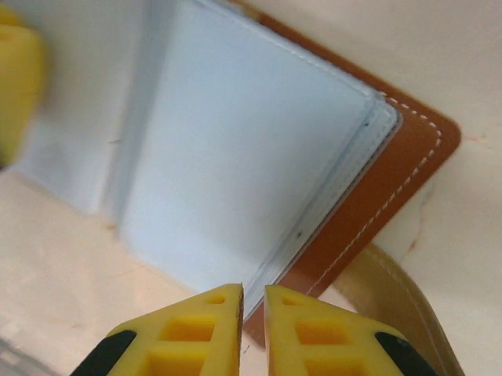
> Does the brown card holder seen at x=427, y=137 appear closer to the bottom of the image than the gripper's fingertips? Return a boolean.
false
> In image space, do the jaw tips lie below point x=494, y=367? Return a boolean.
false
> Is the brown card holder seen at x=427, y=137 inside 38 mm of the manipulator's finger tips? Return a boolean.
false
